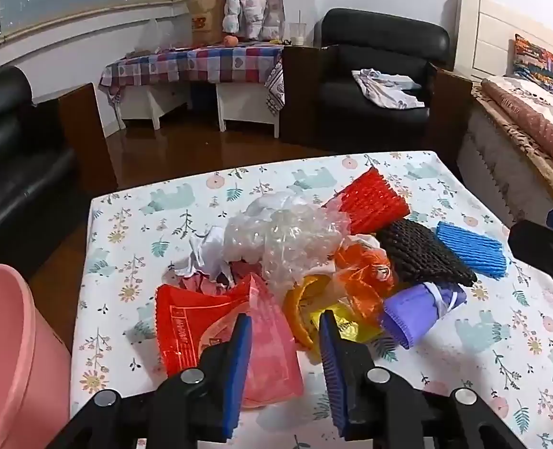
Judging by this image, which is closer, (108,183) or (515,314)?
(515,314)

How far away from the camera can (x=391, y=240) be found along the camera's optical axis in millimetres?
231

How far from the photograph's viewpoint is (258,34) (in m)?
1.626

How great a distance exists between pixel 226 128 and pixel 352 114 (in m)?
0.827

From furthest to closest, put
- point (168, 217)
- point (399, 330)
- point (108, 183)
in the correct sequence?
point (108, 183) → point (168, 217) → point (399, 330)

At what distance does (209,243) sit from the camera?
0.236 m

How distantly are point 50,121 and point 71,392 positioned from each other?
45.75 inches

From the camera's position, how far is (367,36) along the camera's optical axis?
146.6 centimetres

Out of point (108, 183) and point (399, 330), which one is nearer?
point (399, 330)

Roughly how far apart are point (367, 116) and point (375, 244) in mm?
1221

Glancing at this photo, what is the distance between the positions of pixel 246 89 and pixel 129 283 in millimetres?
1494

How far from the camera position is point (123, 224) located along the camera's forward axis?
0.308 meters

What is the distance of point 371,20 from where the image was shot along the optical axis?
1434 millimetres

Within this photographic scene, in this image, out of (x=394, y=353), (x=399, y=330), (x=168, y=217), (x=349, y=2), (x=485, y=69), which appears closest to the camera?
(x=399, y=330)

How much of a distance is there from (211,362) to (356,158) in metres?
0.377

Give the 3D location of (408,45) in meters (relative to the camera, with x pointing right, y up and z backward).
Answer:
(0.773, 1.091, -1.395)

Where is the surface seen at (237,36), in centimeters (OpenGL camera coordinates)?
(-24.7, 117.7, -155.9)

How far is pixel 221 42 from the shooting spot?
1.545m

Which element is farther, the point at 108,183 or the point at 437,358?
the point at 108,183

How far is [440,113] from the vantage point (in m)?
1.132

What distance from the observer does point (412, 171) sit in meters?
0.408

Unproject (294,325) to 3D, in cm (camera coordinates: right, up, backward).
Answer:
(1.3, -7.2, -20.2)

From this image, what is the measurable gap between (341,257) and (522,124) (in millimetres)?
974
